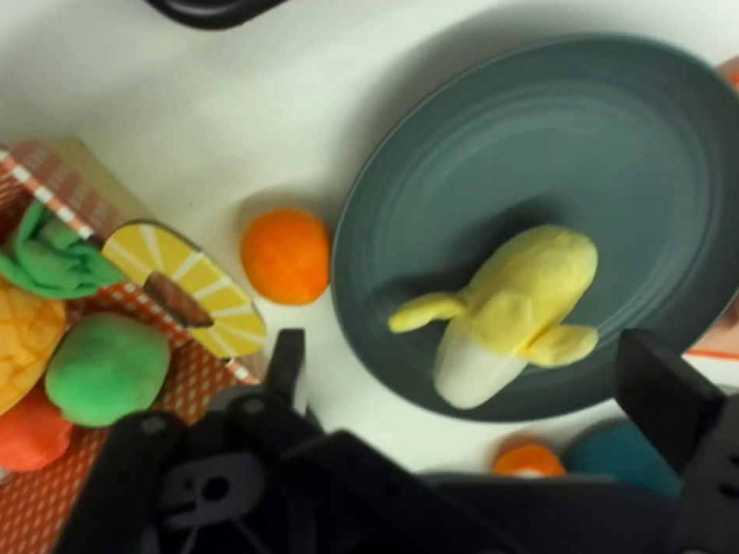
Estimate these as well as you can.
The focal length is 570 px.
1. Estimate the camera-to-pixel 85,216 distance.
23.0cm
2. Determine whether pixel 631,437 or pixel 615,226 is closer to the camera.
pixel 615,226
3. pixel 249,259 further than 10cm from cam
yes
